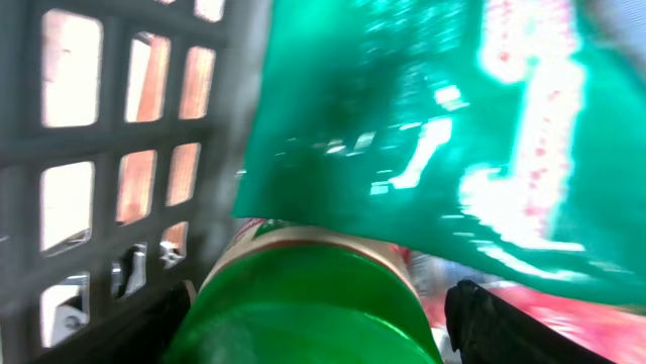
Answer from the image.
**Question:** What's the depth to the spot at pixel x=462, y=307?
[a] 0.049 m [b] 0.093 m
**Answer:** [b]

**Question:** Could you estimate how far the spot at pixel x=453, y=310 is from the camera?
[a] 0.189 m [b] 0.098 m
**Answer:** [b]

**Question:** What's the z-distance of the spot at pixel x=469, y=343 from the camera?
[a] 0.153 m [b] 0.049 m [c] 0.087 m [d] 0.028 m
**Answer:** [c]

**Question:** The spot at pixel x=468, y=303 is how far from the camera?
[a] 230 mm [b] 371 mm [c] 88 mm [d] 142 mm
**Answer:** [c]

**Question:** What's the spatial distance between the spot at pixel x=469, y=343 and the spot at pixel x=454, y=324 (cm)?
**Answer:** 1.0 cm

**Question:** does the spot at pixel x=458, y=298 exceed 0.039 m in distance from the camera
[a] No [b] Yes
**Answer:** [b]

